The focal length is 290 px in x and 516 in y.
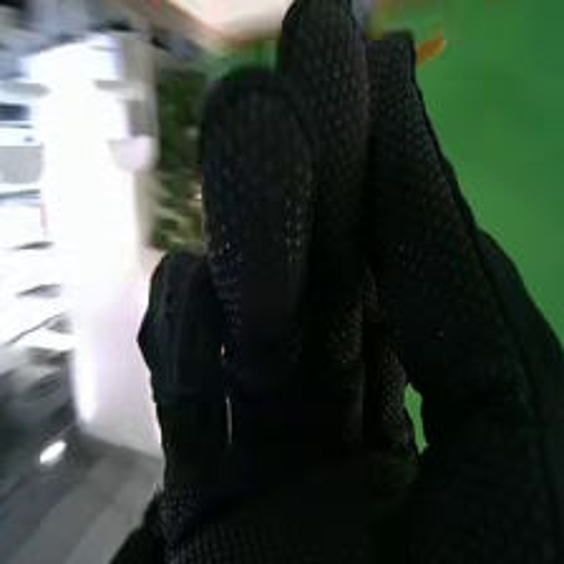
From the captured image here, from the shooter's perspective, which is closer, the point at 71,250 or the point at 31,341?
the point at 71,250

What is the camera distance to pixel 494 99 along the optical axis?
3.095ft

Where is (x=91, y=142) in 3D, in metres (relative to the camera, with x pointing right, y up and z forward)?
(-1.728, 0.694, 2.526)

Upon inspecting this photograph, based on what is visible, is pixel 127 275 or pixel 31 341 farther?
pixel 31 341

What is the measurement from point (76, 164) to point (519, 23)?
316.3 centimetres

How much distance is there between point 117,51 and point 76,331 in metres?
1.666

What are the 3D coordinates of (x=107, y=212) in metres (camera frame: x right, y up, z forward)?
(-1.647, 0.350, 2.617)

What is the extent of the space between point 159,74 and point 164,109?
0.539 feet

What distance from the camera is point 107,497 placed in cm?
277.7

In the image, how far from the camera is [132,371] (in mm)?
2831

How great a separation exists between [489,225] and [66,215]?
3323 millimetres

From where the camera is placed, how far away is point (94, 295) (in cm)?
280.0

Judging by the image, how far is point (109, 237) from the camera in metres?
2.656

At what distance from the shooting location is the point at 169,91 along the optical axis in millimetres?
2469

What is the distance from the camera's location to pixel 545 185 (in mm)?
935

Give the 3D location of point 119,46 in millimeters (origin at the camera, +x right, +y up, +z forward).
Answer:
(-1373, 1092, 2343)

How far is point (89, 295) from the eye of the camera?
281.4 centimetres

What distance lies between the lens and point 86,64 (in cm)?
240.7

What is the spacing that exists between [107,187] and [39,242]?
202.2 cm

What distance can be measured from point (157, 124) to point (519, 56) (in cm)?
248.3

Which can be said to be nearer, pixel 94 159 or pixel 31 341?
pixel 94 159
